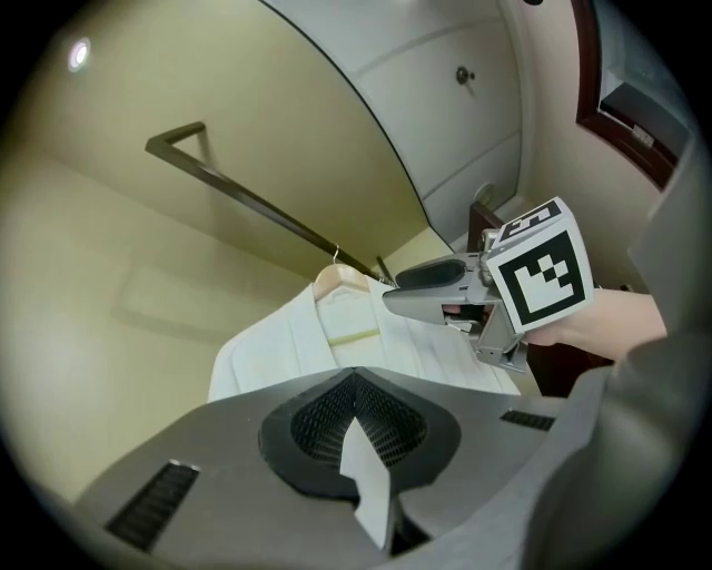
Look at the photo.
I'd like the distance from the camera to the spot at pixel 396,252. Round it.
Roughly 0.76 metres

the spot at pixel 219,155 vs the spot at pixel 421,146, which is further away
The spot at pixel 421,146

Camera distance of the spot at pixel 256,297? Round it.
Roughly 0.46 metres

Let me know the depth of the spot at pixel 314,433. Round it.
Roughly 0.06 metres

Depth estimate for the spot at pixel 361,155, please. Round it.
Roughly 0.40 metres

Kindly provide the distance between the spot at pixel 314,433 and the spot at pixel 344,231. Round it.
Roughly 0.60 metres

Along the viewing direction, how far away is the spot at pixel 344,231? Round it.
Roughly 0.60 metres

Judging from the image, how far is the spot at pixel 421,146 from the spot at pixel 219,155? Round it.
Roughly 0.69 metres

